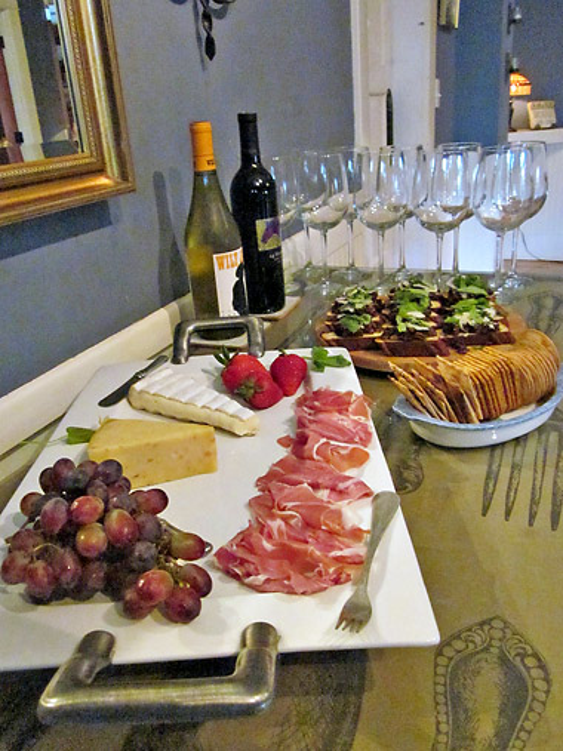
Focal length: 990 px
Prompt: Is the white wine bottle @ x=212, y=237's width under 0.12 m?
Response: yes

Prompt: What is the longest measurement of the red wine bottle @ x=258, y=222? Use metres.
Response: Around 0.287 m long.

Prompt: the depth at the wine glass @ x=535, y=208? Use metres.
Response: Close to 1.468 m.

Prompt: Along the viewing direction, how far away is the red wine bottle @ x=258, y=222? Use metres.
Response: That's 1.413 m.

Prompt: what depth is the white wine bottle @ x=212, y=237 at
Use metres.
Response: Roughly 1.386 m.

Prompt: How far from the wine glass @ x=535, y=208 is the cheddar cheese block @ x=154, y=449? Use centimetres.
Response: 77.9 cm or so.

